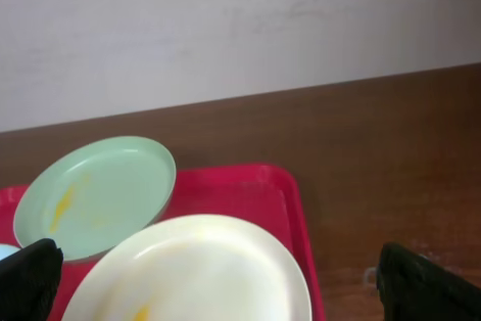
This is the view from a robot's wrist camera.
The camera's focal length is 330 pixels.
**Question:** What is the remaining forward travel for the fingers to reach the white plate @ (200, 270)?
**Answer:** 143 millimeters.

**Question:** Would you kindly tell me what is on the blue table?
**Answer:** The table is brown, not blue; a red tray with plates is on it.

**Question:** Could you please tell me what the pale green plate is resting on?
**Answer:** The pale green plate is resting on a red tray.

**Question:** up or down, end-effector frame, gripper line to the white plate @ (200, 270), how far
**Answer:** 156 millimeters down.

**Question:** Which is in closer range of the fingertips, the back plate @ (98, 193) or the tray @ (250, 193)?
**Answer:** The tray.

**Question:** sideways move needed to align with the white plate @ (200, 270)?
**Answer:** 15 millimeters to the left.

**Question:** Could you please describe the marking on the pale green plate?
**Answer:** A yellow-orange smear

